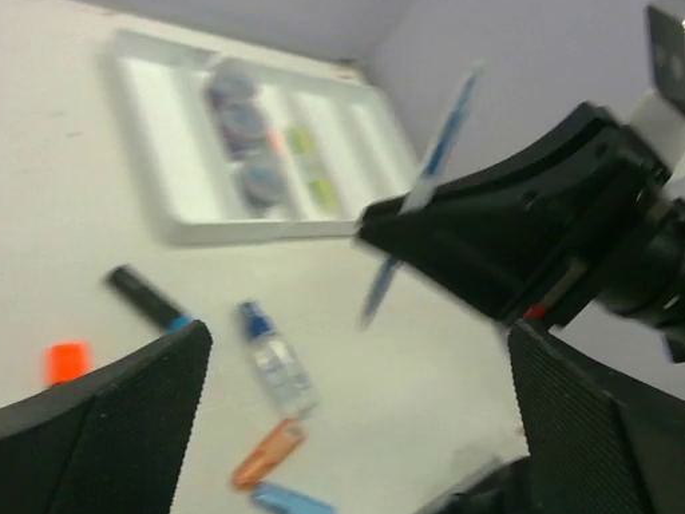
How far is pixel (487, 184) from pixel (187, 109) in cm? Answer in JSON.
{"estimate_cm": 52.2}
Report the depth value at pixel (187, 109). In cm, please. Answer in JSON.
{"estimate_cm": 66.6}
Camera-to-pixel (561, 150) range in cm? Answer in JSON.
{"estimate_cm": 22.7}
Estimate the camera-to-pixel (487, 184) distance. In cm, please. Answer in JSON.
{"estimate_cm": 23.7}
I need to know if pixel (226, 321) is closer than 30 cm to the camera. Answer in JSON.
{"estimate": false}
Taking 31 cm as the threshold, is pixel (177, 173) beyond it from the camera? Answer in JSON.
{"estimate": true}
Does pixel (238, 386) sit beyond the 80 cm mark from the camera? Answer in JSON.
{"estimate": false}
